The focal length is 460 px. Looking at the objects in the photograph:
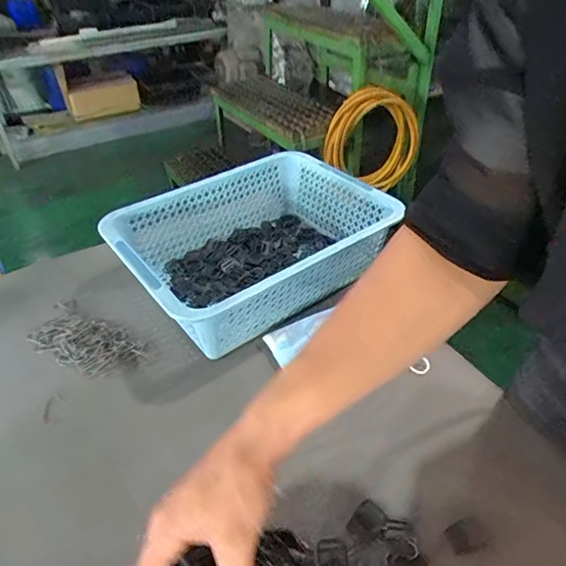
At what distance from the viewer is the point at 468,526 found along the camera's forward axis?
1.456ft

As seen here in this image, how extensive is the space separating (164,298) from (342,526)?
1.019 ft

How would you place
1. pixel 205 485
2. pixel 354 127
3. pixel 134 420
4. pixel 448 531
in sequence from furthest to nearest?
pixel 354 127
pixel 134 420
pixel 448 531
pixel 205 485

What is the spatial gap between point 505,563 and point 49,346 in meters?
0.605

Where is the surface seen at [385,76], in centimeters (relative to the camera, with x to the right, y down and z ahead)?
(36.9, -74.3, 164.8)

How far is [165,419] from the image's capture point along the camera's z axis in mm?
555

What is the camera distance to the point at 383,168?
1.740 meters

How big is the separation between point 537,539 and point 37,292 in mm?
754

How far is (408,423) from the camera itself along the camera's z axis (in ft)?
1.779

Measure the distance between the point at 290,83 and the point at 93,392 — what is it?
234.0 centimetres

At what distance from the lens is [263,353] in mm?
626

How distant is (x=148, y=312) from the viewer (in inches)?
27.02

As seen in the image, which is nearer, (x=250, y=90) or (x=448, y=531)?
(x=448, y=531)

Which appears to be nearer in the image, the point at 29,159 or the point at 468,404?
the point at 468,404

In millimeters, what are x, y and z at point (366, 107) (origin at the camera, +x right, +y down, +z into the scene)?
(283, -599, 1556)

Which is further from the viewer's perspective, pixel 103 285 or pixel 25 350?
pixel 103 285

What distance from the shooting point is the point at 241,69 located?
254.3 cm

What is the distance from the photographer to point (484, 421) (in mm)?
533

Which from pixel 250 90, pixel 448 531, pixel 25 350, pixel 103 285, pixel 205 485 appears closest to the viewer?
pixel 205 485

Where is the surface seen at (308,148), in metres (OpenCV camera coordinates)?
(0.087, -0.468, 1.585)

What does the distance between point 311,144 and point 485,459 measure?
4.237ft

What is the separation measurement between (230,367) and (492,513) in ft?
1.118

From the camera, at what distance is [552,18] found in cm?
19.3
